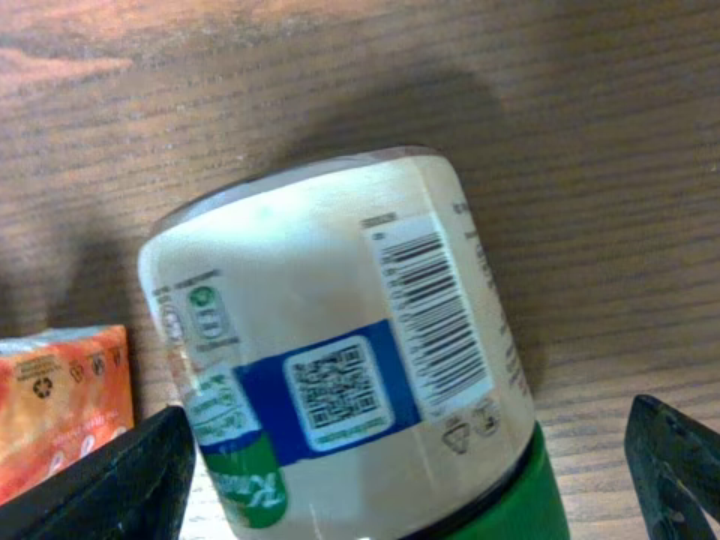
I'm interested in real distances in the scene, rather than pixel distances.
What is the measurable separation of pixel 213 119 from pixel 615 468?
0.151m

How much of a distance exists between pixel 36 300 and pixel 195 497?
76 mm

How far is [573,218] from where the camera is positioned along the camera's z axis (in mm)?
129

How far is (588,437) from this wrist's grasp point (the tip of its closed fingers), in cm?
6.9

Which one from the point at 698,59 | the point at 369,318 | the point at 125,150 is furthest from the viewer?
the point at 125,150

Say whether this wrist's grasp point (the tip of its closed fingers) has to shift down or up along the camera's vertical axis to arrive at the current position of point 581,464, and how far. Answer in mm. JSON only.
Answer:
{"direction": "down", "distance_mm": 21}

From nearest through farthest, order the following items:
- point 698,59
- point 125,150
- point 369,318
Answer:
point 369,318, point 698,59, point 125,150

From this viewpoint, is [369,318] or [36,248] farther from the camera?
[36,248]

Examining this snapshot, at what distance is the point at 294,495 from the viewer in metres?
0.077

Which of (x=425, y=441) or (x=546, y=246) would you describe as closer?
(x=425, y=441)

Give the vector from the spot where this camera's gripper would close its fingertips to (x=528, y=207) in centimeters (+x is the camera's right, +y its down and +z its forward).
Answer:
(3.9, -5.2, 3.6)

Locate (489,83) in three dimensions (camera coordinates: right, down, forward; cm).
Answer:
(3.6, -5.1, 13.0)

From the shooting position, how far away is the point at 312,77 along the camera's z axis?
0.137 metres

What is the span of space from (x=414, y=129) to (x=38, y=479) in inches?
4.87

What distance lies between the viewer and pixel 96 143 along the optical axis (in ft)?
0.486

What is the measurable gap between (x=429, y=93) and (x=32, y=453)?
0.129 meters

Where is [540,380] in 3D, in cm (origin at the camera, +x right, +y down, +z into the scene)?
(5.1, 3.1, 13.3)

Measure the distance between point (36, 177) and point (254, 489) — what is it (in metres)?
0.124

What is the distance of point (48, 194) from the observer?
151 millimetres

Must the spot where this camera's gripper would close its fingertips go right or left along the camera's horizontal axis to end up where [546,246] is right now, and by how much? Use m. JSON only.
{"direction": "right", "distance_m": 0.044}

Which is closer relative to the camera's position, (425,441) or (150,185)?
(425,441)

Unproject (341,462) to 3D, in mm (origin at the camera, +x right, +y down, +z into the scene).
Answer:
(-3, 30, 76)

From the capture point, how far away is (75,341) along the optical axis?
13.2 cm

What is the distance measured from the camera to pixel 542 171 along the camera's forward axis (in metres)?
0.129

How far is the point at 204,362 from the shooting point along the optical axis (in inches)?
3.15

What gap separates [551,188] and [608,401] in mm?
62

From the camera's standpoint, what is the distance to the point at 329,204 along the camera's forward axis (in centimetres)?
7.7
